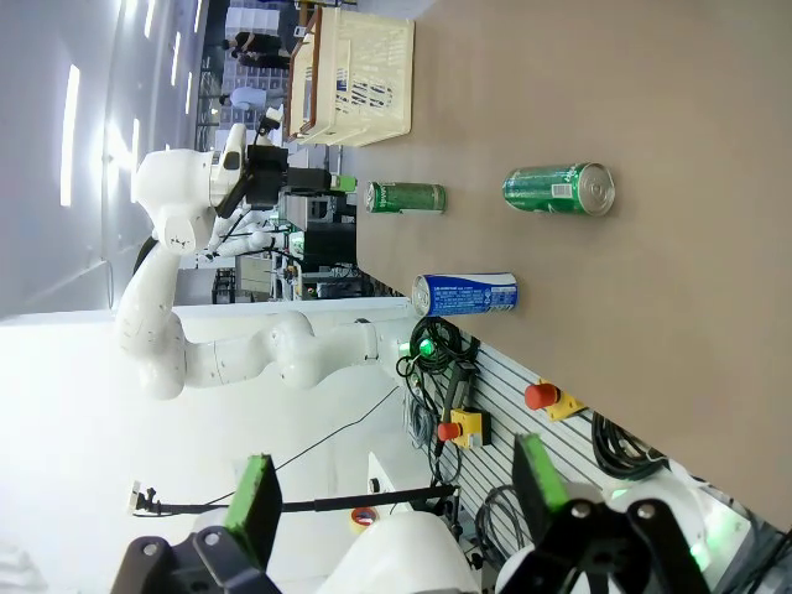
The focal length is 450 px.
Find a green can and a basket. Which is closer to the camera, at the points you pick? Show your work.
Green can: at (400, 197), depth ≈ 70.7 cm
Basket: at (350, 77), depth ≈ 79.2 cm
Compare the depths: 70.7 < 79.2
Closer: green can
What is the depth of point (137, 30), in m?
3.31
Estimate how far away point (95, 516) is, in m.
1.68
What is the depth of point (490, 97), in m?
0.59
